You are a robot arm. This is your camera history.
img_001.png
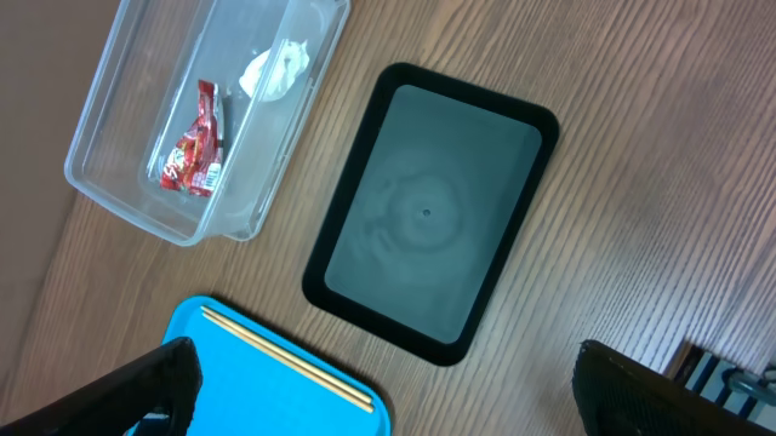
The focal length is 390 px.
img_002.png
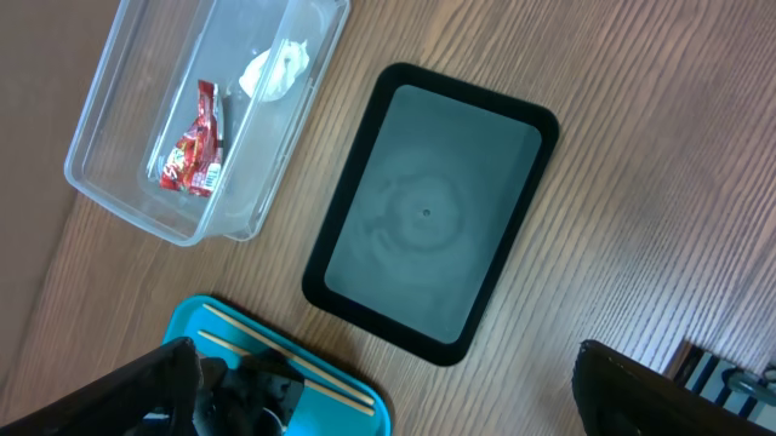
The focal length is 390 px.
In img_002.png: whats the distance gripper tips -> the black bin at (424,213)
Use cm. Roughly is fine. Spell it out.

Thirty-four centimetres

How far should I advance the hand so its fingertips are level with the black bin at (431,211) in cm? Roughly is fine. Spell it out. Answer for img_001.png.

Thirty-two centimetres

